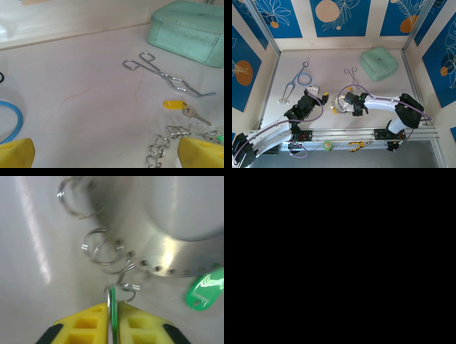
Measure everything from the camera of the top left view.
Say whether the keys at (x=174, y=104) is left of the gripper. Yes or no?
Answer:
no
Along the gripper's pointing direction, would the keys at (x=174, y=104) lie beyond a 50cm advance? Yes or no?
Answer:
no
